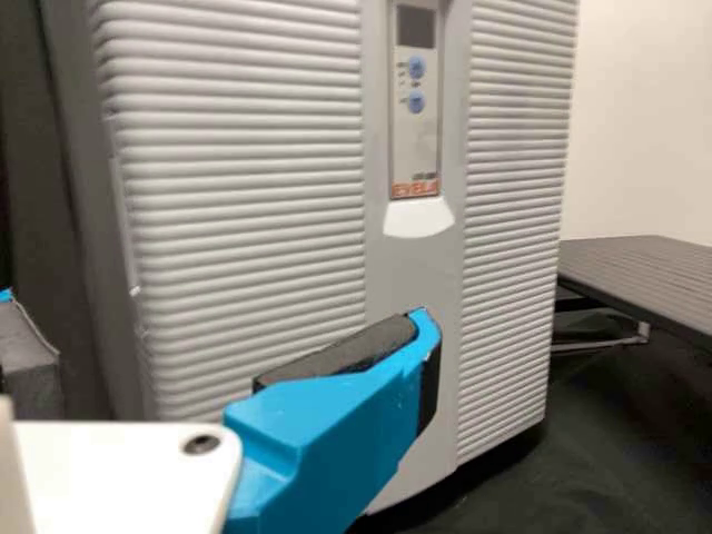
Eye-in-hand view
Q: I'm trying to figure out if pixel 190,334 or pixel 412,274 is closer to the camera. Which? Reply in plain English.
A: Pixel 190,334, it seems.
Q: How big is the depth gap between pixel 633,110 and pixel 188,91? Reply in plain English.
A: About 36 cm.
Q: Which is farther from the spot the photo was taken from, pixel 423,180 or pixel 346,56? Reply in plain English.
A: Pixel 423,180 is the more distant one.
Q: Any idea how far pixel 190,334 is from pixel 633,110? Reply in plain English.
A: Somewhere around 57 cm.
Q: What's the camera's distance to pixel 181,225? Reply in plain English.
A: Close to 24 cm.
